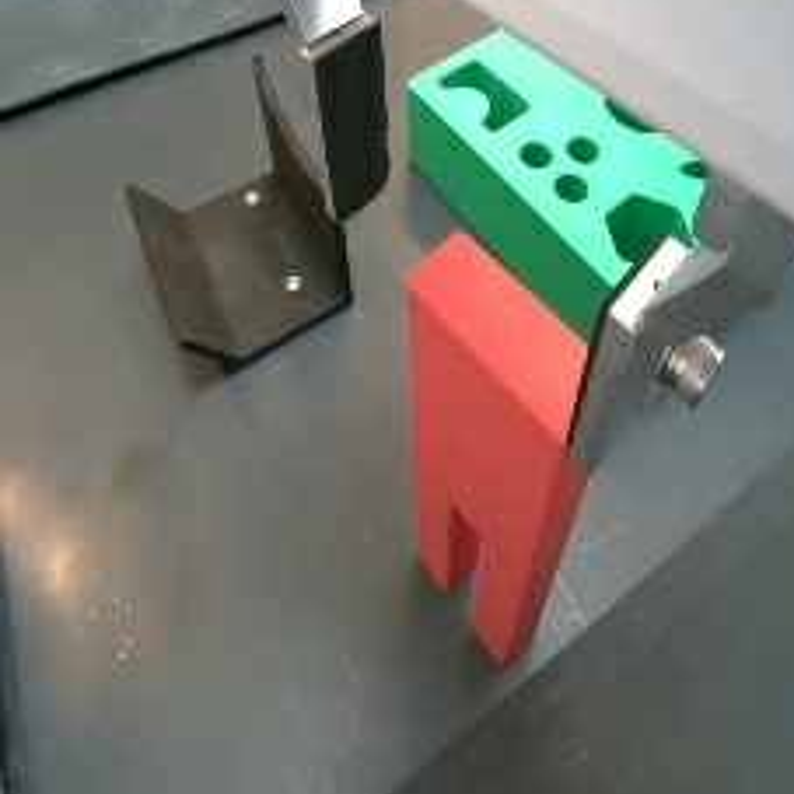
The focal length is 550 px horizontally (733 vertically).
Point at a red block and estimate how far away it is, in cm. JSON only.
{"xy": [494, 372], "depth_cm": 14.8}
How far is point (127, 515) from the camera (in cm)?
29.3
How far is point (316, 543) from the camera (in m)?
0.287
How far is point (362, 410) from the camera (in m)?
0.324
